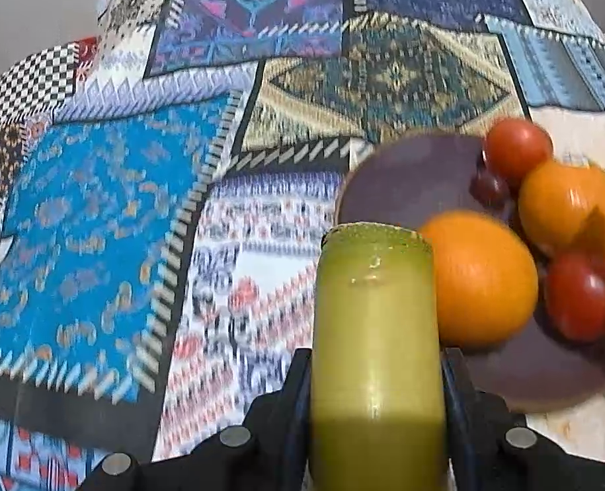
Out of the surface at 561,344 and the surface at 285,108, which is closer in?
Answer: The surface at 561,344
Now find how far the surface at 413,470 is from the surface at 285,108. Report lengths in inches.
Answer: ~11.0 inches
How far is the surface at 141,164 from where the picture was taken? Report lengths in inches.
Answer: ~11.6 inches
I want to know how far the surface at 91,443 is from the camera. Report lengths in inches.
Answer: ~6.3 inches
